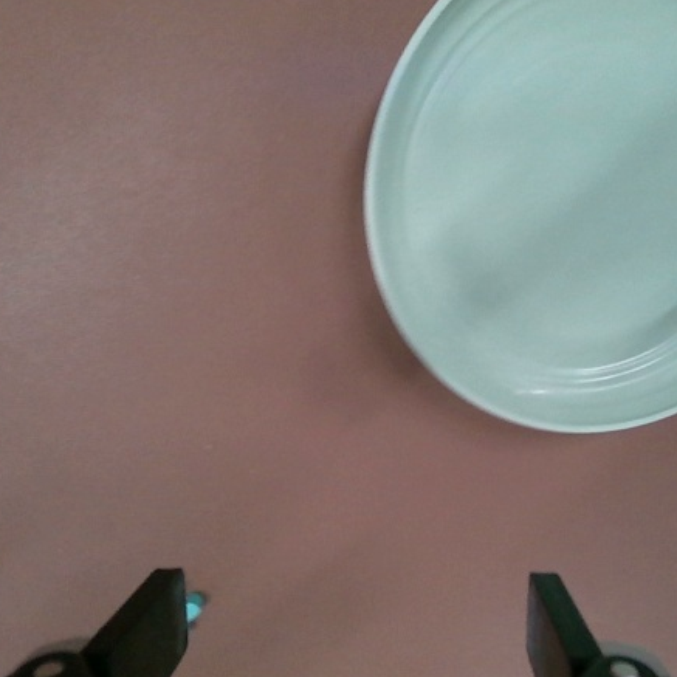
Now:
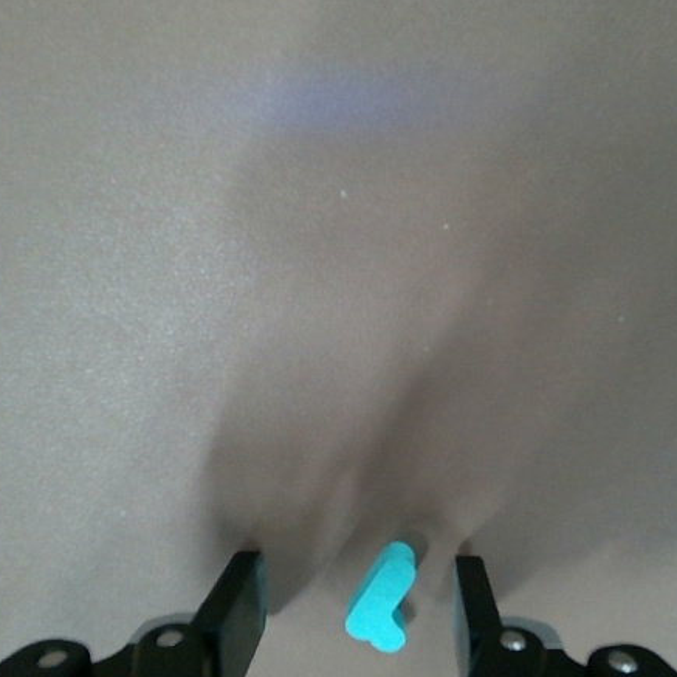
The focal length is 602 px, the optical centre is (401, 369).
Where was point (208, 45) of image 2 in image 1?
[160, 373]
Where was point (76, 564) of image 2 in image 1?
[25, 568]
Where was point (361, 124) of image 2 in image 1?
[223, 422]
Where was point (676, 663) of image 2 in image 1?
[318, 674]
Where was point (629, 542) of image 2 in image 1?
[306, 617]
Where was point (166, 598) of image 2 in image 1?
[68, 593]
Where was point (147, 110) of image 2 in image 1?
[123, 390]
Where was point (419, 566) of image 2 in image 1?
[202, 605]
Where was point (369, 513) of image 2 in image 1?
[184, 578]
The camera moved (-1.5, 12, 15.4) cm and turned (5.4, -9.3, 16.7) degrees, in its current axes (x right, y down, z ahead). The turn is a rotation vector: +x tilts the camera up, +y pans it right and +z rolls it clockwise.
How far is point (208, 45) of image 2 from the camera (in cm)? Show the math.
In image 1: (160, 373)
Lens distortion: small
Corrected for the turn = (160, 373) rotated by (-5.4, 9.3, -16.7) degrees = (283, 481)
Disparity in y = 481 - 45 = 436 px
Pixels from centre = 481 - 369 = 112 px
Depth = (focal length * move down - pixels from centre * move ahead) / disparity = (602 * 12 - 112 * 15.4) / 436 = (7224 - 1724.8) / 436 = 5499.2 / 436 = 12.6 cm
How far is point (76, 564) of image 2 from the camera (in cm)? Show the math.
In image 1: (25, 568)
Lens distortion: small
Corrected for the turn = (25, 568) rotated by (-5.4, 9.3, -16.7) degrees = (212, 699)
Disparity in x = 212 - 76 = 136 px
Pixels from centre = 212 - 401 = -189 px
Depth = (focal length * move right - pixels from centre * move ahead) / disparity = (602 * (-1.5) - (-189) * 15.4) / 136 = (-903 - (-2910.6)) / 136 = 2007.6 / 136 = 14.8 cm
